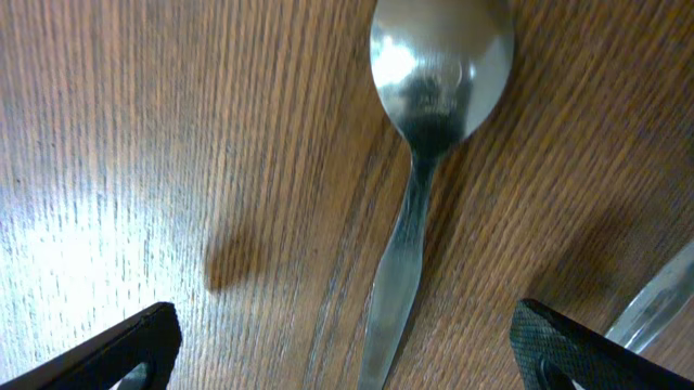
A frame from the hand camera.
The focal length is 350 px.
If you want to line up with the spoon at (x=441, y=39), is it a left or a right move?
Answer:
right
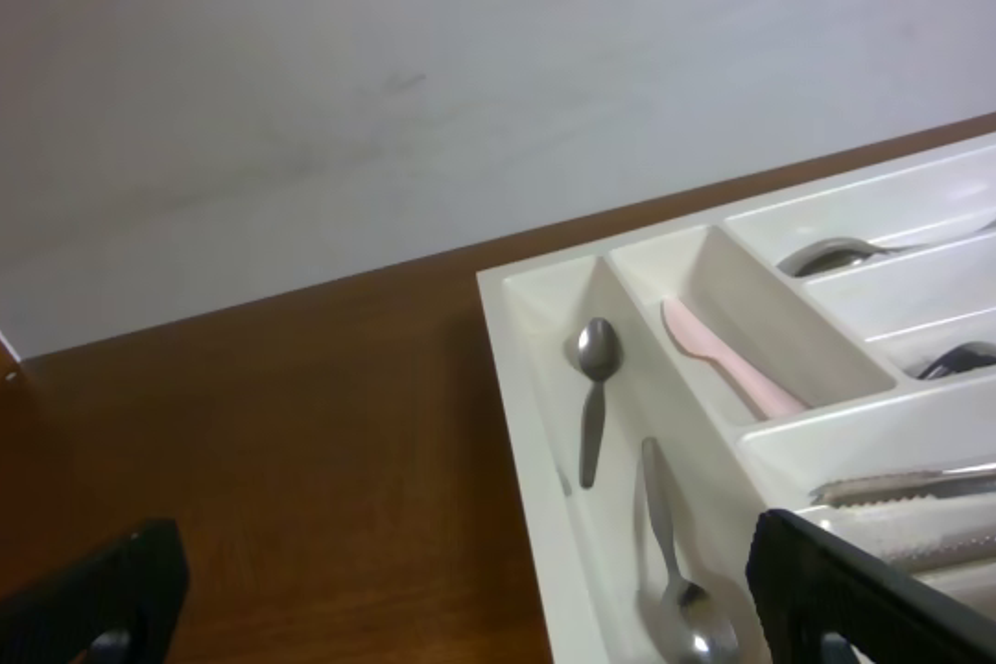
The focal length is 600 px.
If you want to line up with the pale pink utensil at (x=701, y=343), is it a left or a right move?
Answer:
right
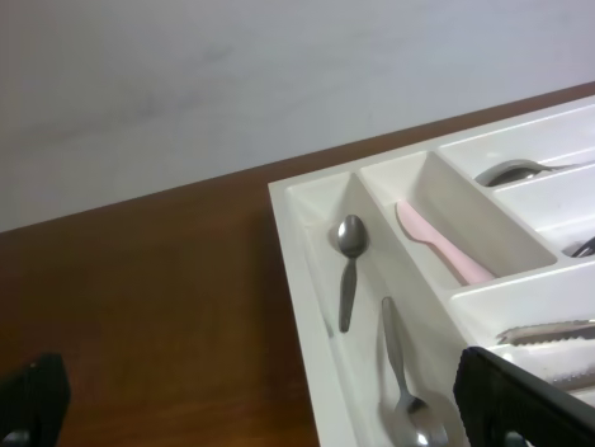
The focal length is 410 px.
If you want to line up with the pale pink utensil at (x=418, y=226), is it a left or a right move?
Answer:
right
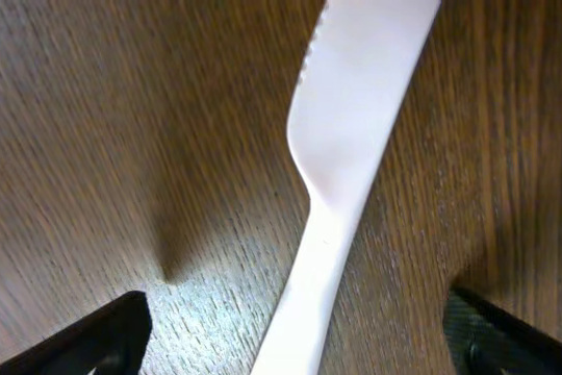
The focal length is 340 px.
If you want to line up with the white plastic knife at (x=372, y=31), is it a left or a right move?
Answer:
right
